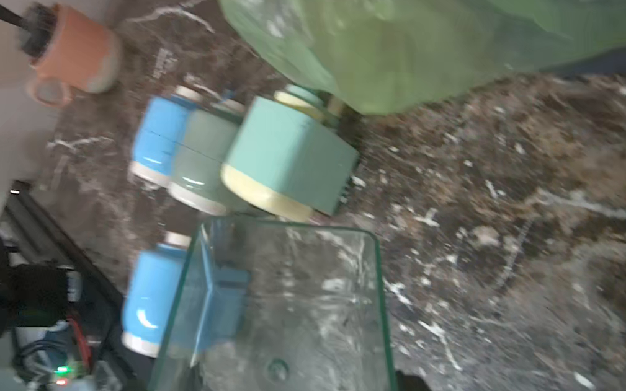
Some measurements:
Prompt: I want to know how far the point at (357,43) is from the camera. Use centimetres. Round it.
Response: It's about 17 cm away.

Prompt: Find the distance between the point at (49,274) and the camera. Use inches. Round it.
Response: Looks like 18 in.

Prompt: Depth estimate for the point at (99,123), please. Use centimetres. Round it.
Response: That's 55 cm.

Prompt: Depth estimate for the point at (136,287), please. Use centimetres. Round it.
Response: Estimated at 30 cm.

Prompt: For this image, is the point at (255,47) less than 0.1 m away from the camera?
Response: Nope.

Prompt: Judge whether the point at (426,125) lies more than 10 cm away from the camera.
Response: Yep.

